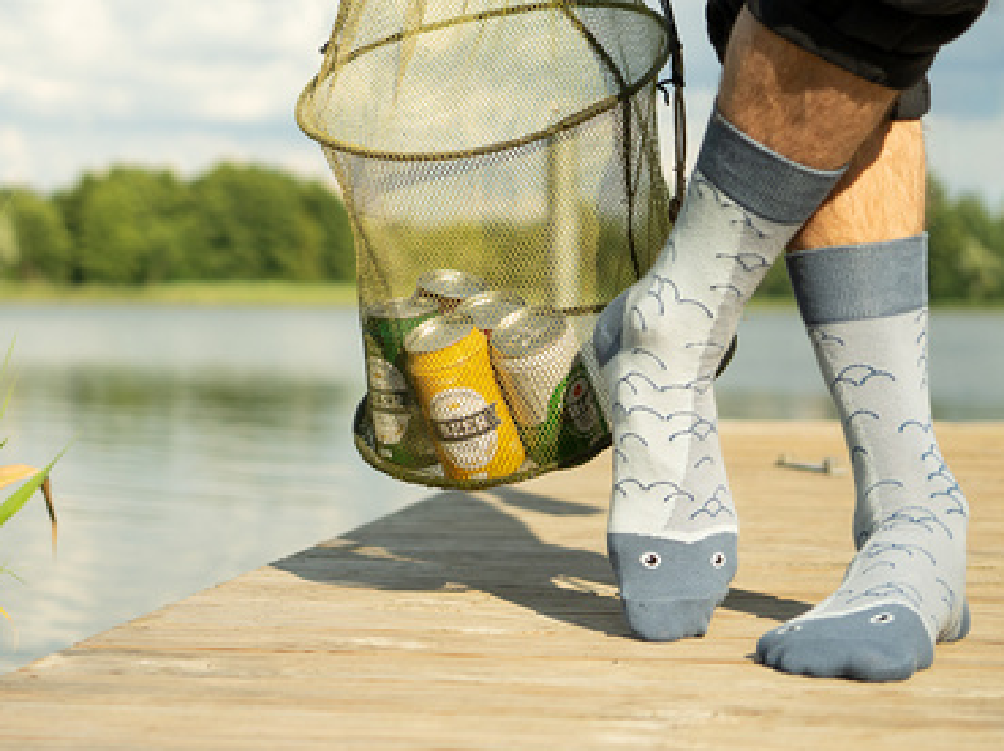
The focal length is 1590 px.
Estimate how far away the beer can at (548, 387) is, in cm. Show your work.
Opposite edges: (523, 308), (576, 463)
Real size ≈ 18.1 cm
Size in pixels = √((576 - 523)² + (463 - 308)²) = 164 px
Distance = focal length · real size / size in pixels = 1590 · 18.1 / 164 = 175.5 cm
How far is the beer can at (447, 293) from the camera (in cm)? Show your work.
Opposite edges: (416, 281), (485, 290)
Real size ≈ 8.2 cm
Size in pixels = √((485 - 416)² + (290 - 281)²) = 70 px
Distance = focal length · real size / size in pixels = 1590 · 8.2 / 70 = 186.3 cm
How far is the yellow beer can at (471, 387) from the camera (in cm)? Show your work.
Opposite edges: (434, 316), (489, 479)
Real size ≈ 18.7 cm
Size in pixels = √((489 - 434)² + (479 - 316)²) = 172 px
Distance = focal length · real size / size in pixels = 1590 · 18.7 / 172 = 172.9 cm
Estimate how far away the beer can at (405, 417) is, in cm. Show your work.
Opposite edges: (370, 350), (414, 469)
Real size ≈ 14.4 cm
Size in pixels = √((414 - 370)² + (469 - 350)²) = 127 px
Distance = focal length · real size / size in pixels = 1590 · 14.4 / 127 = 180.3 cm
